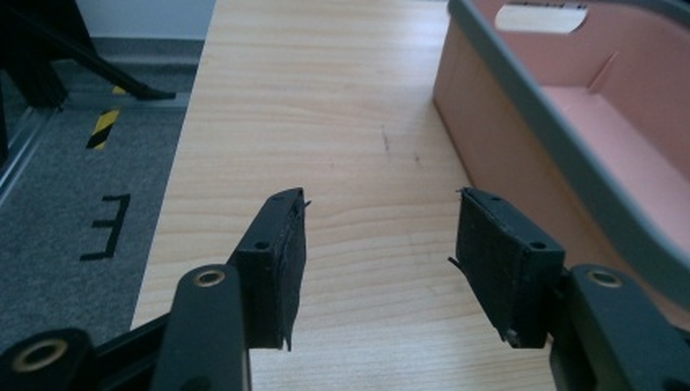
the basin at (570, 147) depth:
14.6 cm
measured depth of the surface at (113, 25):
121.5 cm
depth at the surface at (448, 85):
27.3 cm
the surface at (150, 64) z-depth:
128.0 cm
